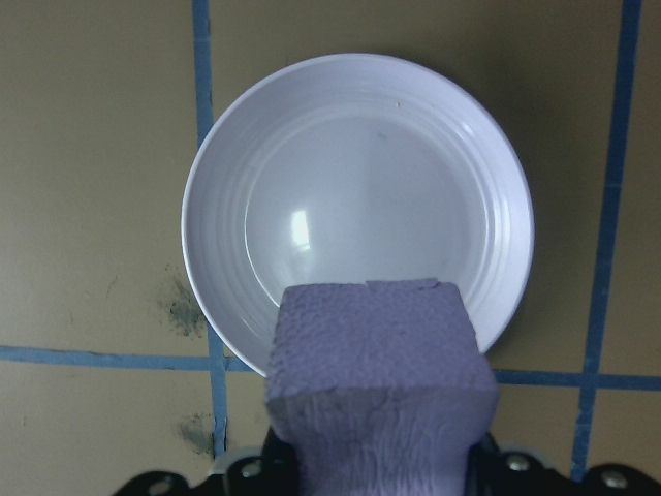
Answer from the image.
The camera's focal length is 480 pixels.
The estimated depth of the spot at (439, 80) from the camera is 249 mm.
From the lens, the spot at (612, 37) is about 260 mm away.
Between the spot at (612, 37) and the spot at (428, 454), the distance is 253 mm.
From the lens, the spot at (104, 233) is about 308 mm away.
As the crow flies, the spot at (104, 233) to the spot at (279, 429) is 237 mm.
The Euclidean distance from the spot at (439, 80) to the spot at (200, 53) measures 140 mm.
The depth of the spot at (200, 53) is 281 mm.
